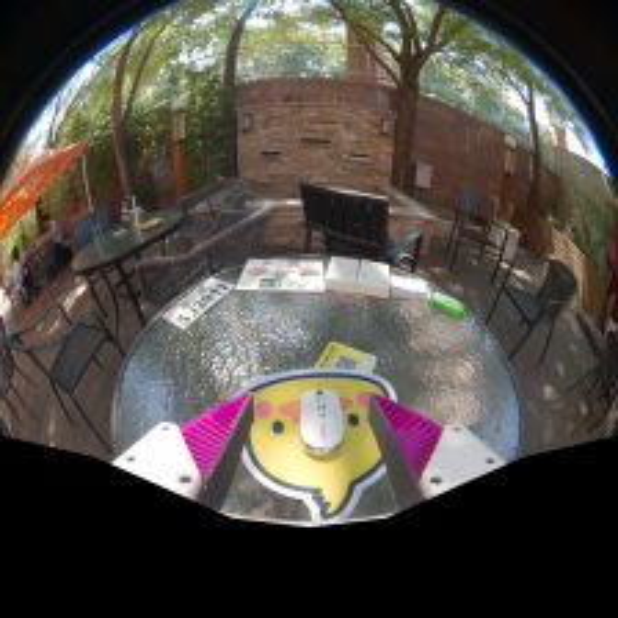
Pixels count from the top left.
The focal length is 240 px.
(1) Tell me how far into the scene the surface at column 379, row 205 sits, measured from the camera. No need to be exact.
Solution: roughly 87cm
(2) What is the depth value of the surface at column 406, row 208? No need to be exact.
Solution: roughly 243cm
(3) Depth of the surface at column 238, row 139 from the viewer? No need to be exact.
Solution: roughly 319cm
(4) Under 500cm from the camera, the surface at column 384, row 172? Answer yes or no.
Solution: yes
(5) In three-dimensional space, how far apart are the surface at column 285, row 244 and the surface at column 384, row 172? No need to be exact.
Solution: roughly 253cm
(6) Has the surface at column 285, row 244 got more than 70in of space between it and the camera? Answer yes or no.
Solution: yes
